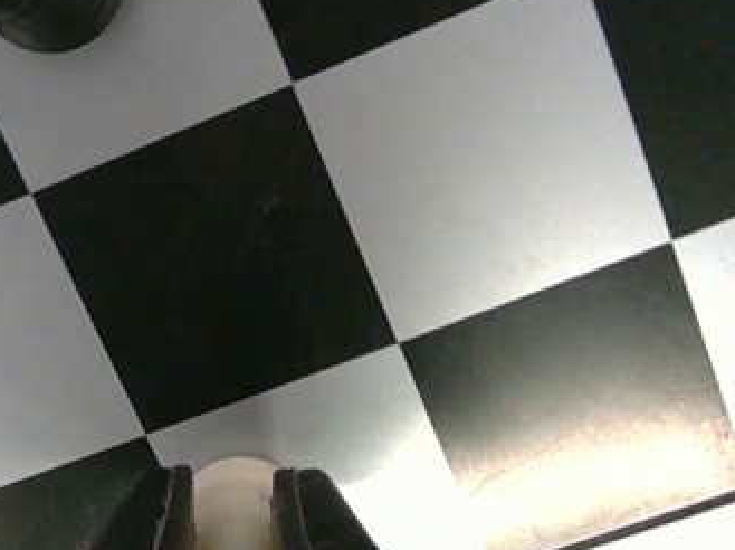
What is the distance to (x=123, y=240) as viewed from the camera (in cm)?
9.6

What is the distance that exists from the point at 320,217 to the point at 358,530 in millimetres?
34

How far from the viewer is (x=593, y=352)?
0.104m

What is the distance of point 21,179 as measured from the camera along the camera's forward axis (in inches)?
3.64

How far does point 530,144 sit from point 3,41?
5.8cm

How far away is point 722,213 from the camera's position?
10.1cm

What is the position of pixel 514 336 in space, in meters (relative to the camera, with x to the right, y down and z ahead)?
(0.016, 0.007, 0.103)

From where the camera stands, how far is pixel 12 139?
0.091 meters

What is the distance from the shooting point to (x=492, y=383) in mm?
104

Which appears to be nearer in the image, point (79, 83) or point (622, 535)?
point (79, 83)

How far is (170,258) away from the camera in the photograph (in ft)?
0.317

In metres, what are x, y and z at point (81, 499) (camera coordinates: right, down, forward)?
(-0.035, 0.027, 0.105)

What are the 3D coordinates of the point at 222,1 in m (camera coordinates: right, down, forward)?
(-0.015, -0.029, 0.089)

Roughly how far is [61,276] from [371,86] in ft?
0.134

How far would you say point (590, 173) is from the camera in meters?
0.098

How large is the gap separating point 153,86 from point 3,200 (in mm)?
22

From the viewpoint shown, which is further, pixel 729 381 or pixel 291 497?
pixel 729 381

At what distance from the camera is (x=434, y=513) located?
10.9 cm

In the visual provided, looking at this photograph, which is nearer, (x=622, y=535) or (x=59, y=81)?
(x=59, y=81)

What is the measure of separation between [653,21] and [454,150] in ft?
0.079

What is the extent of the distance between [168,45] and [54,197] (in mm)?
21
